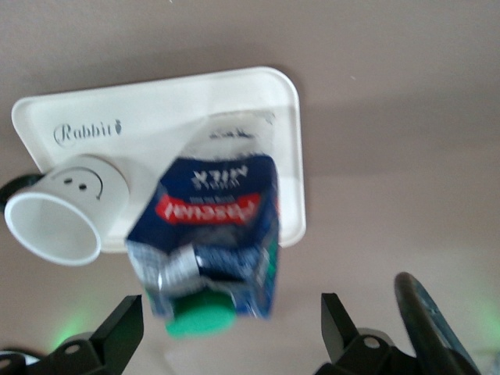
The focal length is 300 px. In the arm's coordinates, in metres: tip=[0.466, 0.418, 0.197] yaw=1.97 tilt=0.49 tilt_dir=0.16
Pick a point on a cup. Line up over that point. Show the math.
Cup: pixel (61, 218)
Where the gripper would land: (262, 144)
Offset right in the image ≈ -0.216 m
Offset up in the image ≈ -0.069 m
Image right, in the arm's axes = (cos(yaw), sin(yaw)) = (cos(1.97), sin(1.97)) = (-0.389, 0.921)
Image up, in the arm's axes = (-sin(yaw), cos(yaw)) = (-0.921, -0.389)
Move = offset right × image right + offset up × image up = -0.216 × (-0.389, 0.921) + (-0.069) × (-0.921, -0.389) = (0.148, -0.172) m
New position = tip + move = (0.466, 0.418) + (0.148, -0.172) = (0.614, 0.246) m
Length of the move = √(0.148² + (-0.172)²) = 0.227 m
Lined up already (within 0.02 m)? 0.227 ≥ 0.02, so no
